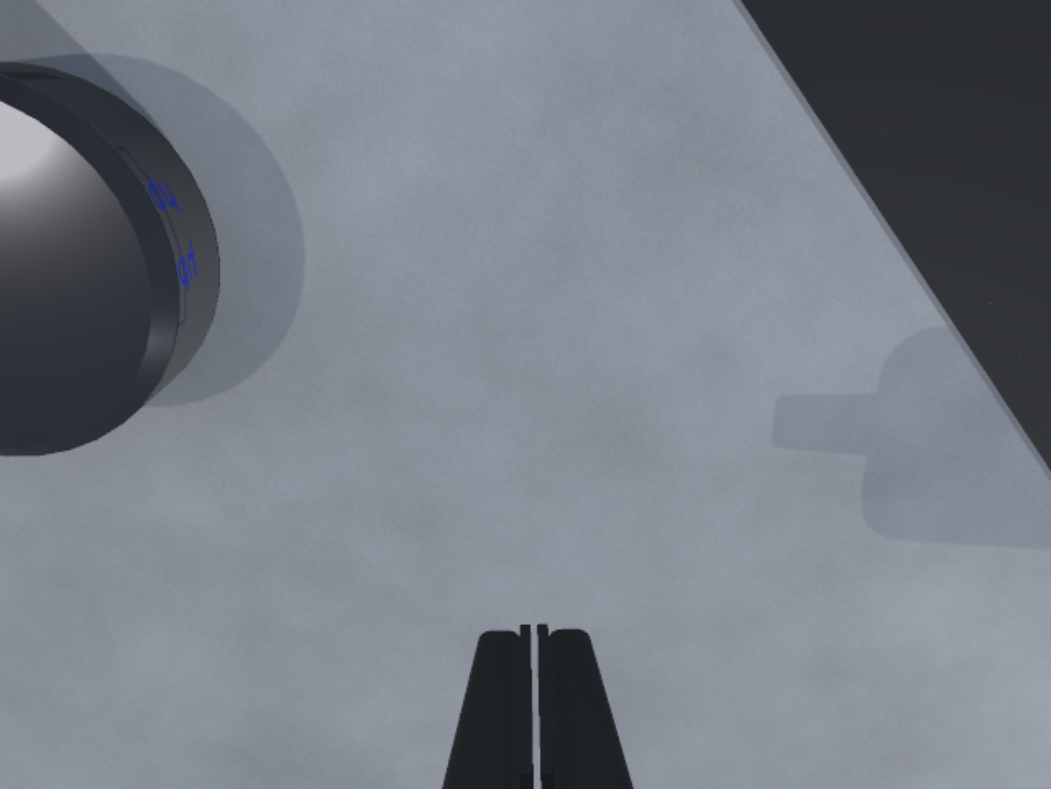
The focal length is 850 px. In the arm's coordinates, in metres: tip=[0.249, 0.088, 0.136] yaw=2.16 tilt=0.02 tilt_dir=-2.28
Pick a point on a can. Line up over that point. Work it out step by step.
Can: at (92, 262)
Where the gripper would land: (531, 418)
Error right in the image ≈ -0.090 m
Error up in the image ≈ 0.052 m
Image right, in the arm's axes = (cos(yaw), sin(yaw)) = (cos(2.16), sin(2.16)) = (-0.556, 0.831)
Image up, in the arm's axes = (-sin(yaw), cos(yaw)) = (-0.831, -0.556)
Move = error right * image right + error up * image up = -0.090 * (-0.556, 0.831) + 0.052 * (-0.831, -0.556) = (0.007, -0.104) m
Target = tip + move = (0.249, 0.088) + (0.007, -0.104) = (0.256, -0.016) m
Distance to move = sqrt(0.007^2 + (-0.104)^2) = 0.104 m
Already lined up (within 0.02 m)? 0.104 >= 0.02, so no
